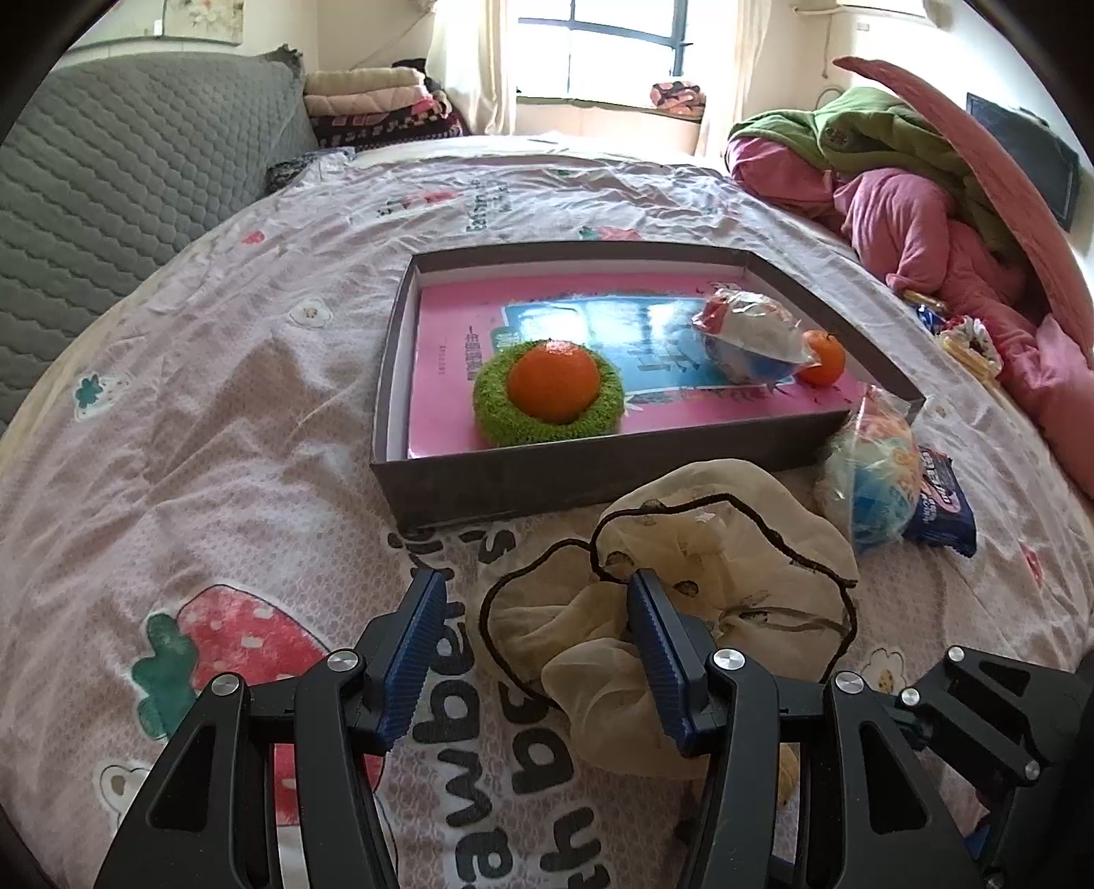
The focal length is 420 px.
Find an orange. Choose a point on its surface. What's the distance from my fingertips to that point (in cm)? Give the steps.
Where the fingertips would meet: at (539, 579), depth ≈ 13.1 cm
Orange: at (552, 383), depth ≈ 16.9 cm
Ahead = object depth − fingertip depth = 16.9 − 13.1 = 3.8 cm
Right of the fingertips ≈ 0.5 cm
Down from the fingertips ≈ -6.9 cm
Straight-line distance = √(ahead² + right² + down²) = √(3.8² + 0.5² + (-6.9)²) = 7.9 cm
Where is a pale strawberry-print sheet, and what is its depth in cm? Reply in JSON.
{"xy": [195, 520], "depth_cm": 14.5}
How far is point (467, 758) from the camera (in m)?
0.103
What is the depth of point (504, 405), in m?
0.172
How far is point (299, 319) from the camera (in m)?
0.246
